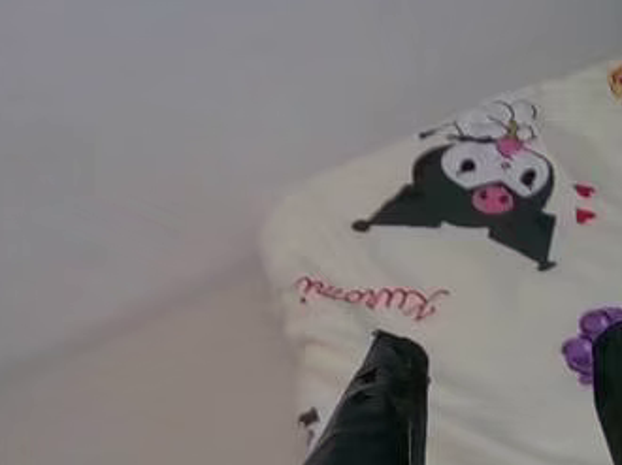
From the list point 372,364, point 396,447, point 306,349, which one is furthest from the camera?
point 306,349

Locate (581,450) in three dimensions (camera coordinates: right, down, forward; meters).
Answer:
(0.182, 0.148, 0.496)

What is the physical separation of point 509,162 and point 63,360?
1.824ft

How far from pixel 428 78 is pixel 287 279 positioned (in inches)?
12.19

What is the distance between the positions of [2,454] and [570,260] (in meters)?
0.608

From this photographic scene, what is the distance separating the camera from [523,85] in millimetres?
934

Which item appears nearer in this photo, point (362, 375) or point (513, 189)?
point (362, 375)

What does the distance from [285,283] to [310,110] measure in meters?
0.229

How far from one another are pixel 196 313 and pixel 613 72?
0.549 meters

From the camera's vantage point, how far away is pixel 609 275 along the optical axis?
0.638 m

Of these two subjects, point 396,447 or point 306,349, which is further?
point 306,349

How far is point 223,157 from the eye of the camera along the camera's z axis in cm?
90.1

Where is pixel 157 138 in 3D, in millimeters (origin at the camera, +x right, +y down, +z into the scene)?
(-162, -100, 879)

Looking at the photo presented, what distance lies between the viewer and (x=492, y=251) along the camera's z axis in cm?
72.0

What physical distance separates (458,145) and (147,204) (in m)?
0.351

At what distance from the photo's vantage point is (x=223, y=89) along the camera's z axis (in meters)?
0.871

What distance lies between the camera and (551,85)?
34.10 inches

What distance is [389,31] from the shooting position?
0.877 m

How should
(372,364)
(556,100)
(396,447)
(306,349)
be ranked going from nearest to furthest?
(396,447)
(372,364)
(306,349)
(556,100)

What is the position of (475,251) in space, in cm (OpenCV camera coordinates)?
(15.6, 1.8, 72.6)

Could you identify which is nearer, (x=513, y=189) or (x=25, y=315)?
(x=513, y=189)

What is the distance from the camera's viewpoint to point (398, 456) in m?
0.076

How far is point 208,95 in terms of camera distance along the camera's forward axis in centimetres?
87.0
